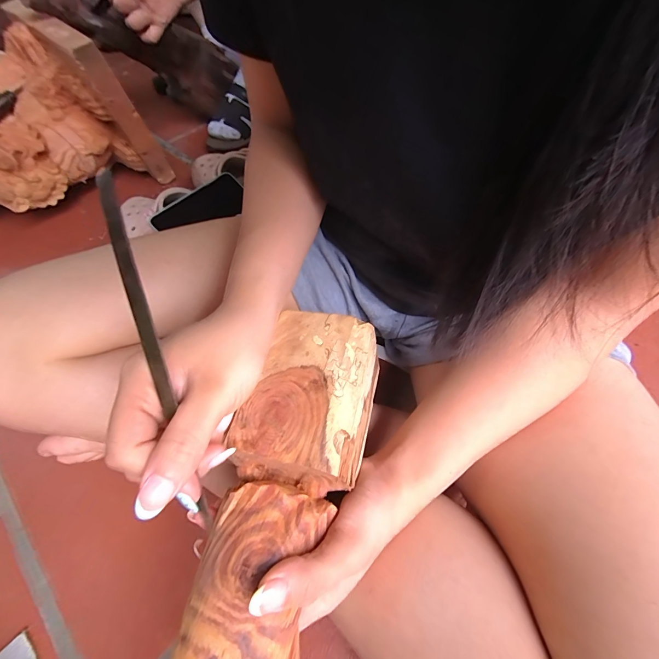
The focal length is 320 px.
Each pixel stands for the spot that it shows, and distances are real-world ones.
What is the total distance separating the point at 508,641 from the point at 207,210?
571 millimetres

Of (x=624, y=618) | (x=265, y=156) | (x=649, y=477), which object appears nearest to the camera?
(x=624, y=618)

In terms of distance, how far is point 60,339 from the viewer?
0.240 metres

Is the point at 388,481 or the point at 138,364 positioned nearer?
the point at 138,364

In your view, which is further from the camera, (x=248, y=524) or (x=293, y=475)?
(x=293, y=475)

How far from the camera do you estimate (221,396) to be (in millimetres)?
171

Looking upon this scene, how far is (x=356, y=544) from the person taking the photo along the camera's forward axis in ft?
0.594

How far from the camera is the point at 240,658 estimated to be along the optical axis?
14.5 centimetres

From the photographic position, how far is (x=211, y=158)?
0.606 metres

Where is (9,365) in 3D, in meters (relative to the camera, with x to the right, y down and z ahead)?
(-0.228, 0.026, 0.230)

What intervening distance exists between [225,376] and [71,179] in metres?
0.647

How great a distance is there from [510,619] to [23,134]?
0.833 metres

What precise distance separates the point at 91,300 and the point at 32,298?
40 millimetres

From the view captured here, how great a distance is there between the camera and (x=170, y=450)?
14.9 cm

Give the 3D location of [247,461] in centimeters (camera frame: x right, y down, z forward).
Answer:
(-5.3, 8.5, 20.8)

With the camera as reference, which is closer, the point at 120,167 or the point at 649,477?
the point at 649,477

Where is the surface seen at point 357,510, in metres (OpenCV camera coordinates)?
(0.017, 0.110, 0.196)

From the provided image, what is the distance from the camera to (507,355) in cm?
22.3

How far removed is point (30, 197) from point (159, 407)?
62.4 centimetres

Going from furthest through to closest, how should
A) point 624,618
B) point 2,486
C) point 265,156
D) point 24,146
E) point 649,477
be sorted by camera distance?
1. point 24,146
2. point 2,486
3. point 265,156
4. point 649,477
5. point 624,618

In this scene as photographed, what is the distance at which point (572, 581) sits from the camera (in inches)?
6.86

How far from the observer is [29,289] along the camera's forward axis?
24.7 cm

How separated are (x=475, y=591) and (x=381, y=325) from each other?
23.4 cm
